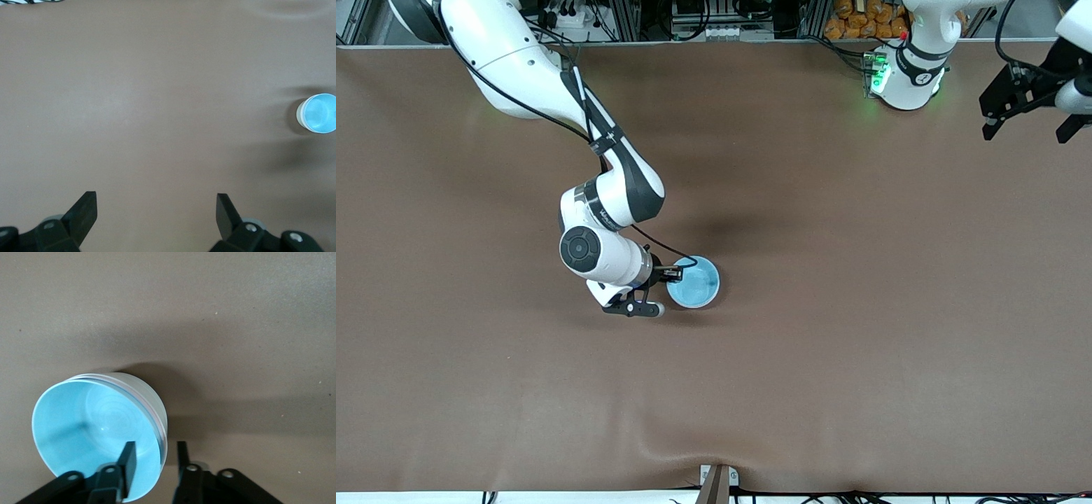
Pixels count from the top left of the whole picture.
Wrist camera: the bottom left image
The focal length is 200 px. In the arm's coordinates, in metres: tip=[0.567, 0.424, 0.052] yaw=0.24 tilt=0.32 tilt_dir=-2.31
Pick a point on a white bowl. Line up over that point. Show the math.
White bowl: at (152, 404)
Where the gripper would land: (169, 425)
Error right in the picture ≈ -0.006 m
Error up in the picture ≈ 0.037 m
Picture right, in the arm's axes = (cos(yaw), sin(yaw)) = (cos(0.24), sin(0.24)) = (0.971, 0.238)
Picture up, in the arm's axes = (-sin(yaw), cos(yaw)) = (-0.238, 0.971)
Move = error right · picture right + error up · picture up = -0.006 · (0.971, 0.238) + 0.037 · (-0.238, 0.971) = (-0.015, 0.034) m
Target = tip + move = (0.567, 0.424) + (-0.015, 0.034) = (0.552, 0.458) m
Length of the move = √((-0.015)² + 0.034²) = 0.037 m
Lined up to begin with (within 0.02 m)? 0.037 ≥ 0.02, so no
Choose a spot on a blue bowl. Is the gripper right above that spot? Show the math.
Blue bowl: at (97, 436)
Where the gripper would land: (169, 425)
Error right in the picture ≈ -0.079 m
Error up in the picture ≈ -0.020 m
Picture right, in the arm's axes = (cos(yaw), sin(yaw)) = (cos(0.24), sin(0.24)) = (0.971, 0.238)
Picture up, in the arm's axes = (-sin(yaw), cos(yaw)) = (-0.238, 0.971)
Move = error right · picture right + error up · picture up = -0.079 · (0.971, 0.238) + (-0.020) · (-0.238, 0.971) = (-0.072, -0.038) m
Target = tip + move = (0.567, 0.424) + (-0.072, -0.038) = (0.495, 0.386) m
Length of the move = √((-0.072)² + (-0.038)²) = 0.081 m
Lined up (within 0.02 m)? 0.081 ≥ 0.02, so no
